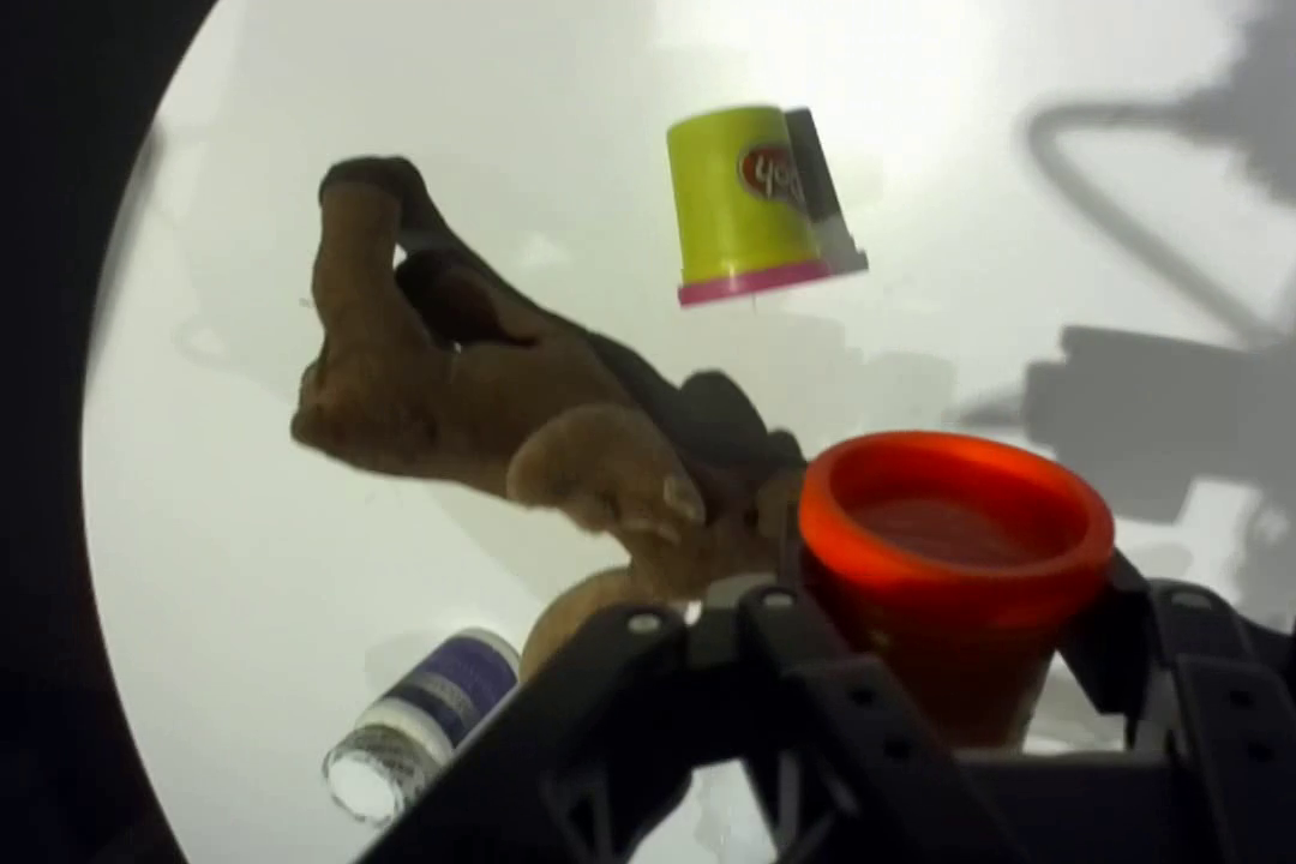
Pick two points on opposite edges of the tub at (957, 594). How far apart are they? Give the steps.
Physical size ≈ 4.7 cm
Edge pixels: (802, 488), (1059, 636)
Size in pixels = √((1059 - 802)² + (636 - 488)²) = 297 px
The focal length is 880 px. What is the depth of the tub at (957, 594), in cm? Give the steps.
Depth = focal length · physical size / size in pixels = 880 · 4.7 / 297 = 13.9 cm
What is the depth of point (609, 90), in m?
0.302
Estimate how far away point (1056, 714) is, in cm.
30.4
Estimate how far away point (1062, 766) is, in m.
0.096
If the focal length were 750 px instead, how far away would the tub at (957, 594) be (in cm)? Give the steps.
Depth = focal length · physical size / size in pixels = 750 · 4.7 / 297 = 11.9 cm
